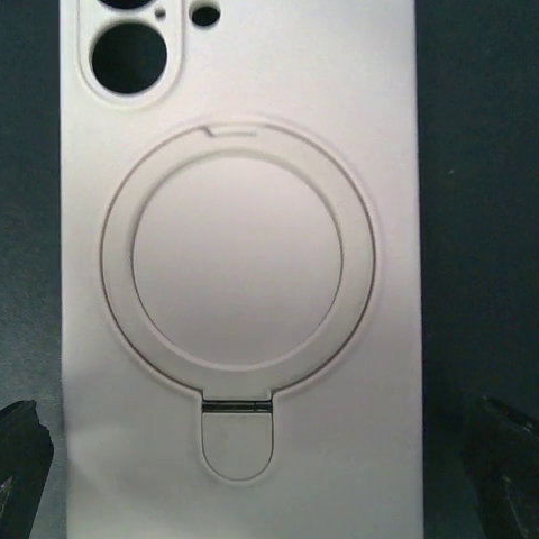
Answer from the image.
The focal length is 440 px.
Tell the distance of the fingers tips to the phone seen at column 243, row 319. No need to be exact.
Approximately 1 in.

